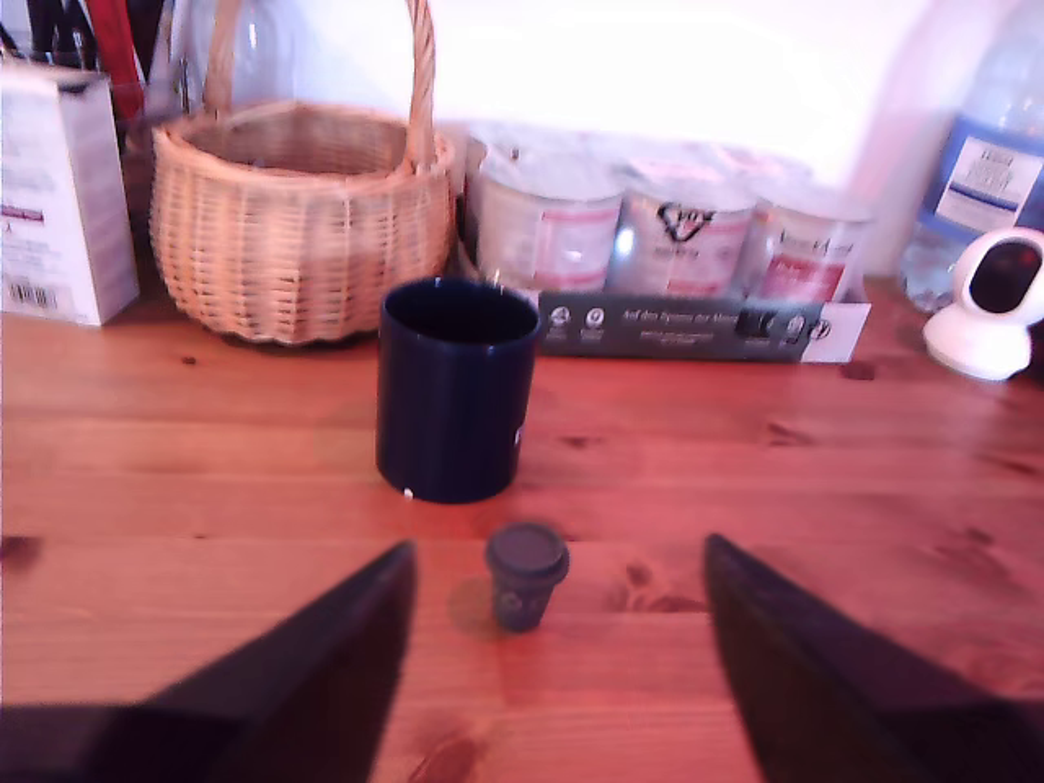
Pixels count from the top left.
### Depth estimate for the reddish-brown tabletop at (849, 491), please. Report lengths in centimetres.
45.1

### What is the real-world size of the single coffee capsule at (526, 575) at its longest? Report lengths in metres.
0.046

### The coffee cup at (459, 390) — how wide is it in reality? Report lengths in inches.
3.0

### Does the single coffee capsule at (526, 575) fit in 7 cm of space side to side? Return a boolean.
True

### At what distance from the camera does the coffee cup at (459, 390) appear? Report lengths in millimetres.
353

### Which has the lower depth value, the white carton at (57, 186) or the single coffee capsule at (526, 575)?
single coffee capsule

